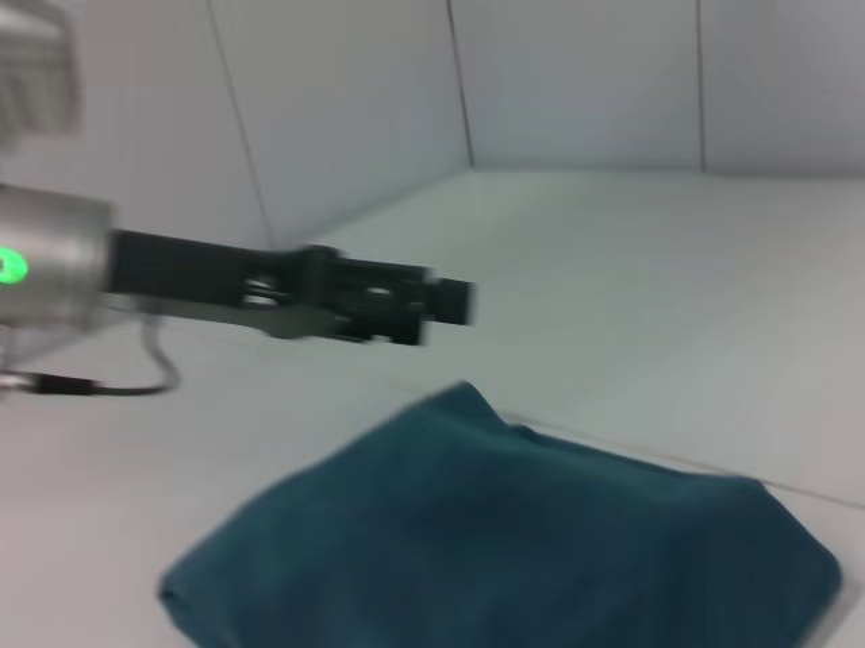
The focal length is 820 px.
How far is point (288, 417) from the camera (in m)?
0.625
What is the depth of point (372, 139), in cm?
115.1
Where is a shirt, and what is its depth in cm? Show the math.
Position in the image: (514, 542)
Edges: (234, 515), (791, 515)
Size in the image = 791 − 234 = 557 px
True size ≈ 31.6 cm
Distance = focal length × true size ÷ size in the image = 820 × 31.6 ÷ 557 = 46.5 cm
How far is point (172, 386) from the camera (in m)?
0.721
